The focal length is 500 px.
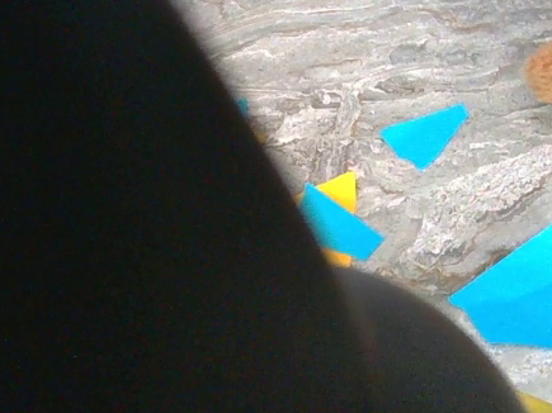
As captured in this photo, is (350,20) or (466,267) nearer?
(466,267)

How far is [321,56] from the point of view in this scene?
0.444 metres

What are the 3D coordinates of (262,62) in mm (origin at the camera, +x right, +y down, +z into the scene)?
(-13, -137, 466)

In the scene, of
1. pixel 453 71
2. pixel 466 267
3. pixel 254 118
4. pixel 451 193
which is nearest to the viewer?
pixel 466 267

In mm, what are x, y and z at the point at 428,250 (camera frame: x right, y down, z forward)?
(100, 29, 324)

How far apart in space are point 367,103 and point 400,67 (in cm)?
4.4

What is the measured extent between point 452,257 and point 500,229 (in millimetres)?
36

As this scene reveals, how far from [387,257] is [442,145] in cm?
9.6

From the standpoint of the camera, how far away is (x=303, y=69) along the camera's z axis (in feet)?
1.458

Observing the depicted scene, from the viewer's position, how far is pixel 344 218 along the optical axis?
1.162ft

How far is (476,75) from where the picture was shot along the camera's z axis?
37.9 cm

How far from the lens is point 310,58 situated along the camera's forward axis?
1.471ft

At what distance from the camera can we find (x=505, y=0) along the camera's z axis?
0.406m

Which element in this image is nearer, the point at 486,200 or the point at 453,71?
the point at 486,200

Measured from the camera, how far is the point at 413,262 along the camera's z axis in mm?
324

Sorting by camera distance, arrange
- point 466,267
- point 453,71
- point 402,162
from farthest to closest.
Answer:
1. point 453,71
2. point 402,162
3. point 466,267

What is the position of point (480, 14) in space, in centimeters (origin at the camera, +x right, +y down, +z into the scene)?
(17.4, -16.4, 40.7)

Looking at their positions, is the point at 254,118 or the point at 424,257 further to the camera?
the point at 254,118

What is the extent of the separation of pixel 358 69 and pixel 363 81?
0.017 meters

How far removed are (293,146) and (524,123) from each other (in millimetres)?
174

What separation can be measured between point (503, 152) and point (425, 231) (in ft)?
0.263

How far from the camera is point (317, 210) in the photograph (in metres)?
0.364

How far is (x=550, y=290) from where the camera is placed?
0.941 ft
